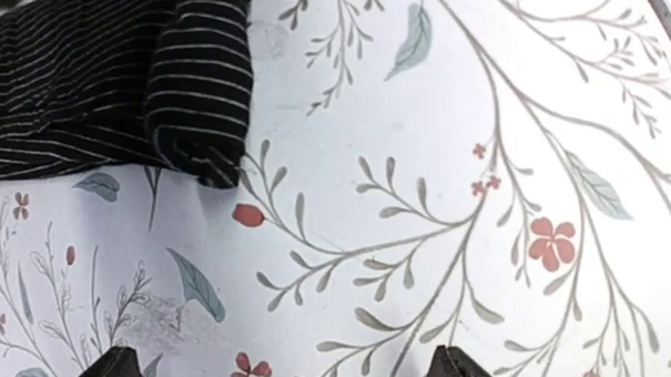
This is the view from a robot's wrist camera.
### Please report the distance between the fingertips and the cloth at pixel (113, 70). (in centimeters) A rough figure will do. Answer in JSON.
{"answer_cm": 13}

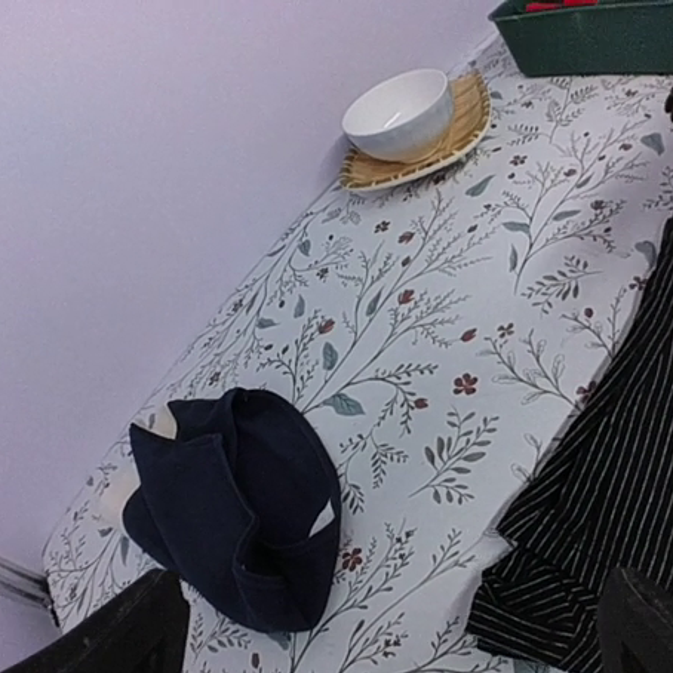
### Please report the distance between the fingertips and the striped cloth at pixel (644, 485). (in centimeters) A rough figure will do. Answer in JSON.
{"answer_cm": 17}

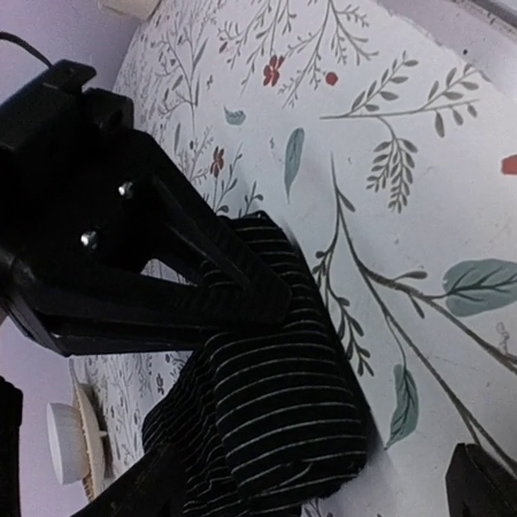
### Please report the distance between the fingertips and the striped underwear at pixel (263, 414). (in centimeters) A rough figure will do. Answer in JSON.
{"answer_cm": 2}

